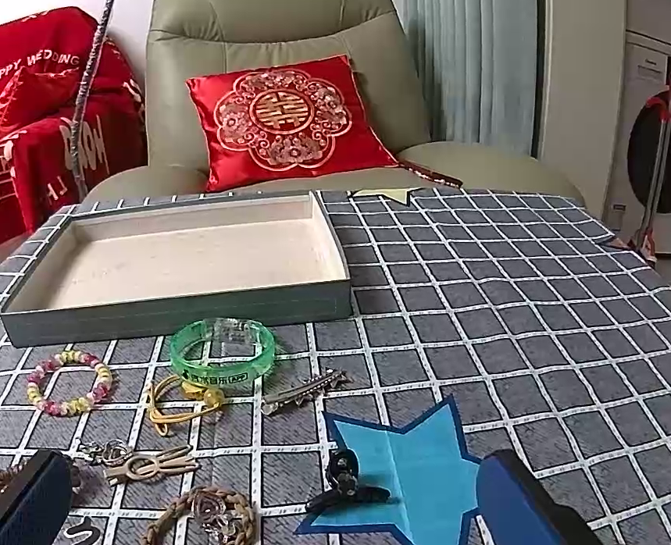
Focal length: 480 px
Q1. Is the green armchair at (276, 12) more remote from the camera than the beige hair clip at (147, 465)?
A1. Yes.

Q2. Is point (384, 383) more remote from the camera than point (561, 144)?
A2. No.

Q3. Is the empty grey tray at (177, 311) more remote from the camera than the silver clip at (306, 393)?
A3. Yes.

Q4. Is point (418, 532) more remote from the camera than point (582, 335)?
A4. No.

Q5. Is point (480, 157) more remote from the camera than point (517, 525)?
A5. Yes.

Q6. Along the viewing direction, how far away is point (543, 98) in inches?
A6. 43.5 in.

